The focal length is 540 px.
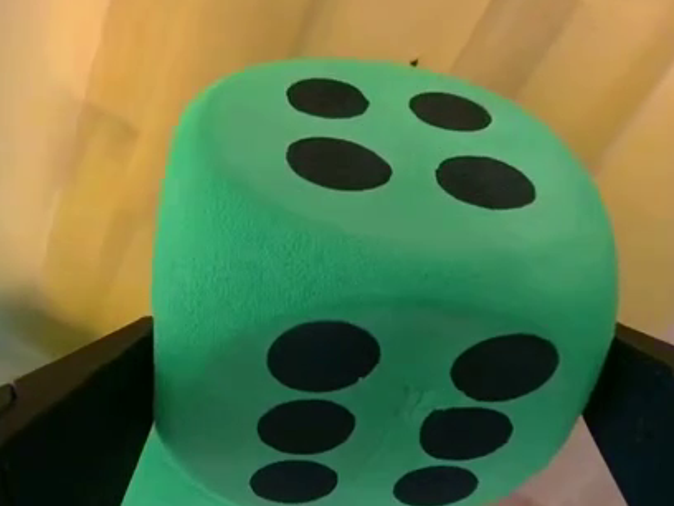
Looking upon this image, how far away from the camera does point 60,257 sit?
0.22m

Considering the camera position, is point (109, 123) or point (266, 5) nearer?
point (266, 5)

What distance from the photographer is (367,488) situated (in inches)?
3.82

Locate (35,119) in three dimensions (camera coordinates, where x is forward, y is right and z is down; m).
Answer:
(0.191, -0.112, -0.049)

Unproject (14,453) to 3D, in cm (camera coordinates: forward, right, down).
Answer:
(6.1, -3.8, 2.3)

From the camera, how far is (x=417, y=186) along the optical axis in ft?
0.28

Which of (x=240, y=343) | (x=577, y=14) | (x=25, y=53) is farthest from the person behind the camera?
(x=25, y=53)

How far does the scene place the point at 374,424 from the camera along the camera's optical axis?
0.09 metres

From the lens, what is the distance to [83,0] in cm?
17.1

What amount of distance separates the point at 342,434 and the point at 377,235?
0.04 metres

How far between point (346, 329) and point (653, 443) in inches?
2.03

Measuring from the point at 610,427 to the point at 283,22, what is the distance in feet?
0.46

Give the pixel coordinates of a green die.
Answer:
(385, 296)

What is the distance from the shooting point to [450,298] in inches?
3.00

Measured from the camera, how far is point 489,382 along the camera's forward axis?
0.09 meters

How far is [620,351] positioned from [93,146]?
7.06 inches

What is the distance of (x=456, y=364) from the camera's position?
0.271 ft
